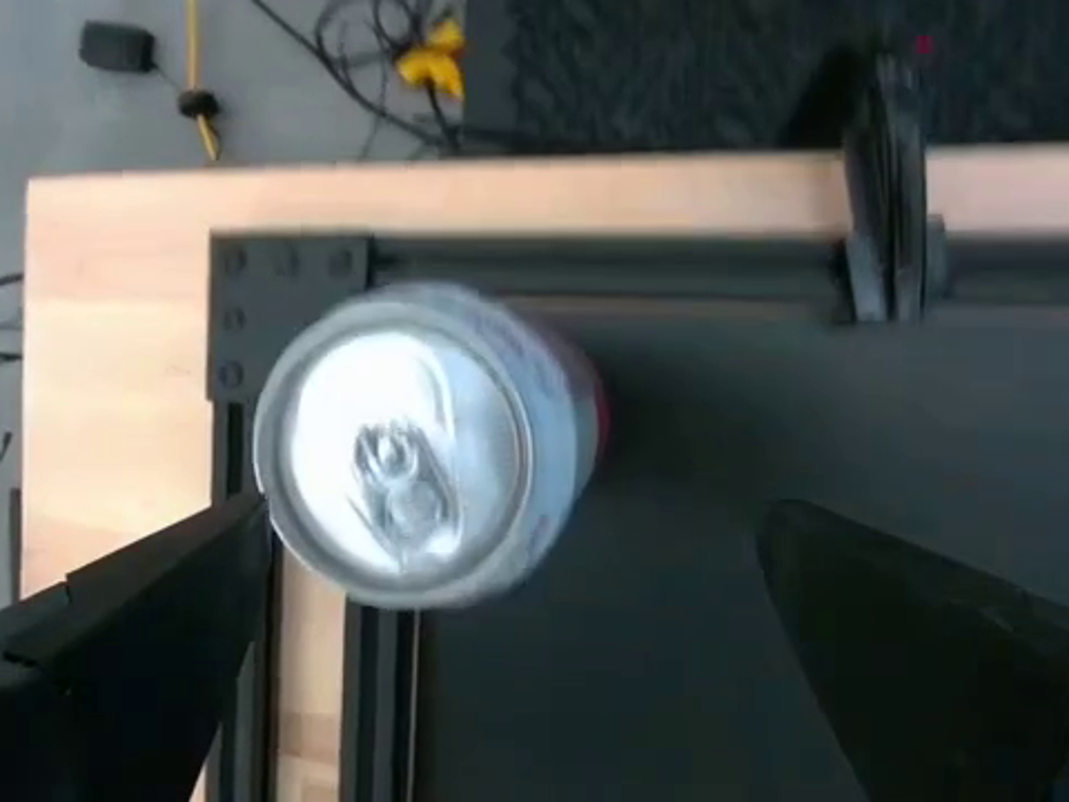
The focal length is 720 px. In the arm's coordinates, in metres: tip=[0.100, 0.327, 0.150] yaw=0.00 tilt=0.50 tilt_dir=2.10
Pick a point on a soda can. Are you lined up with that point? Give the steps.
Soda can: pixel (430, 415)
Going straight down, the gripper lands at: (537, 523)
Offset right in the image ≈ -0.018 m
Offset up in the image ≈ 0.019 m
Image right, in the arm's axes = (cos(yaw), sin(yaw)) = (cos(0.00), sin(0.00)) = (1.000, 0.000)
Image up, in the arm's axes = (-sin(yaw), cos(yaw)) = (0.000, 1.000)
Move = offset right · image right + offset up · image up = -0.018 · (1.000, 0.000) + 0.019 · (0.000, 1.000) = (-0.018, 0.019) m
Target = tip + move = (0.100, 0.327) + (-0.018, 0.019) = (0.082, 0.346) m
Length of the move = √((-0.018)² + 0.019²) = 0.026 m
Lined up (within 0.02 m)? 0.026 ≥ 0.02, so no
